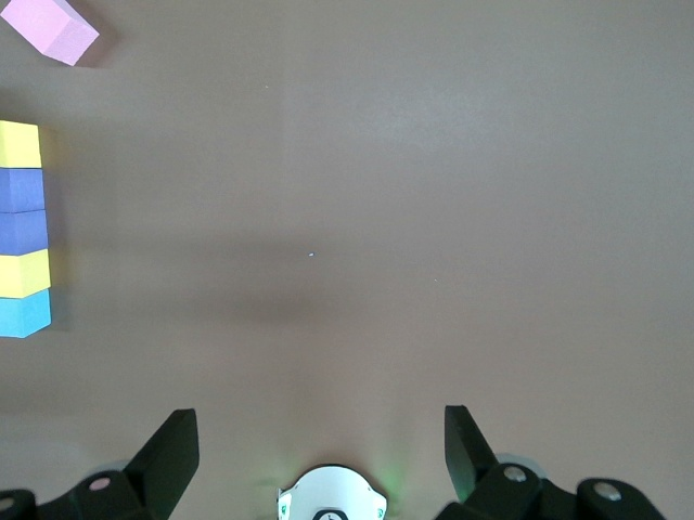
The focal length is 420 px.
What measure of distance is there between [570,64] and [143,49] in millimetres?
593

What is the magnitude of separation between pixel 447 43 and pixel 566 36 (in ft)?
0.537

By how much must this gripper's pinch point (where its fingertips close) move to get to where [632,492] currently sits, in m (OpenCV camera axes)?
(0.075, -0.008, -0.070)

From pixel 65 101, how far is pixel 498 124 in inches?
24.28

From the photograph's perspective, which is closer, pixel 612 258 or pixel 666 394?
pixel 612 258

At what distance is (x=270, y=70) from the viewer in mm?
581

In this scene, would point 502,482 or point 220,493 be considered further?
point 220,493

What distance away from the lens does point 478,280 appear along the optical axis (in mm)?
648

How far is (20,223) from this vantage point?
578 mm

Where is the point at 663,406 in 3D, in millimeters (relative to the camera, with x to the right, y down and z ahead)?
(525, 243, 696)

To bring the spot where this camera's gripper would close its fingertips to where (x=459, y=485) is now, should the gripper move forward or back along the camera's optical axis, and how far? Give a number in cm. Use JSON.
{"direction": "back", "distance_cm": 3.4}

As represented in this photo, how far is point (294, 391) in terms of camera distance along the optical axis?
69.2cm

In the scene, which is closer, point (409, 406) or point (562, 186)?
point (562, 186)

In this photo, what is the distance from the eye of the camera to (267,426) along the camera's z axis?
2.318ft

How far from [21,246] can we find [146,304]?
18.4cm

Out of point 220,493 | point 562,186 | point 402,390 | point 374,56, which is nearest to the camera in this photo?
point 374,56

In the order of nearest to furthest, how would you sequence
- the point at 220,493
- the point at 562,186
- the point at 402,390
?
the point at 562,186
the point at 402,390
the point at 220,493

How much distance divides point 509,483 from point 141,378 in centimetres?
71.4

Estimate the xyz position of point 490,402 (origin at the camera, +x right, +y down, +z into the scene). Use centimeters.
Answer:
(23.5, 23.5, 69.6)

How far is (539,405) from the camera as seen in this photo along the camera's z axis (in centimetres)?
69.7

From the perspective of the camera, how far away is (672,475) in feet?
2.382

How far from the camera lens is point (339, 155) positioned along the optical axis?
60.7 cm

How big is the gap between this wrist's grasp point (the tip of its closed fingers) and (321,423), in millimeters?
582

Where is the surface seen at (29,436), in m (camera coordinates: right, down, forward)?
(-0.548, 0.299, 0.713)

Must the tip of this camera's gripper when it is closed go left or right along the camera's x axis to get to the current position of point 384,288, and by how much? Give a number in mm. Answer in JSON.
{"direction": "right", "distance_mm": 65}

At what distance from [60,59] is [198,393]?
52.7 cm

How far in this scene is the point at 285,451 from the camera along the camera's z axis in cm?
71.7
